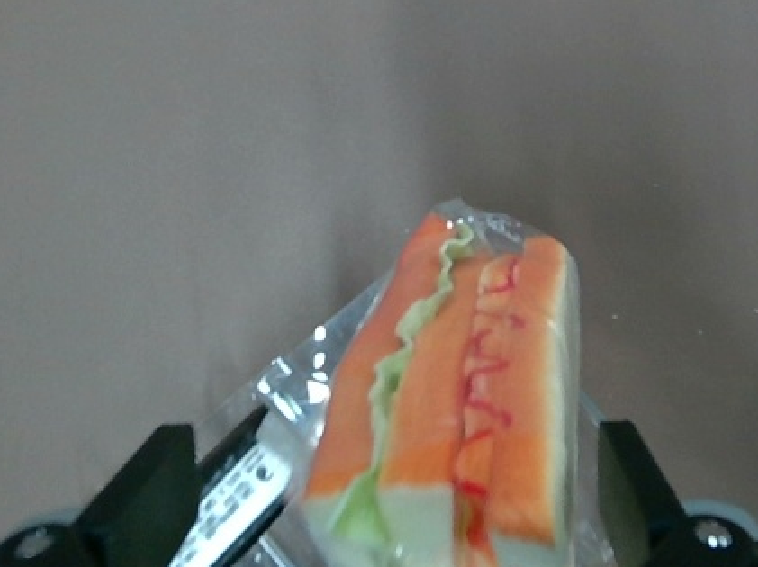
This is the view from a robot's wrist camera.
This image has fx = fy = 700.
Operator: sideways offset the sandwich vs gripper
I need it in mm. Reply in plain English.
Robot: I need to move sideways to line up with the sandwich, and the move is 9 millimeters to the right.
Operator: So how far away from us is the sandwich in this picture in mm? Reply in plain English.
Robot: The distance from the camera to the sandwich comes out to 130 millimeters.
